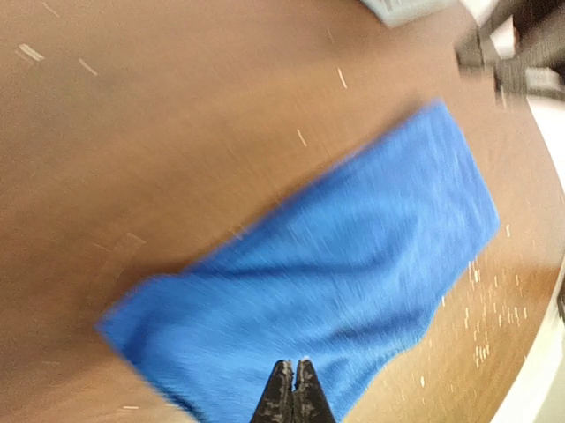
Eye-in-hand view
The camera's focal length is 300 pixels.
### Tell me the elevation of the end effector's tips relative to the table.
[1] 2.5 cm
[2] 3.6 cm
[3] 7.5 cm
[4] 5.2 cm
3

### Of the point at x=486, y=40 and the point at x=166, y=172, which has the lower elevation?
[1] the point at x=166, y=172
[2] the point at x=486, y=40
1

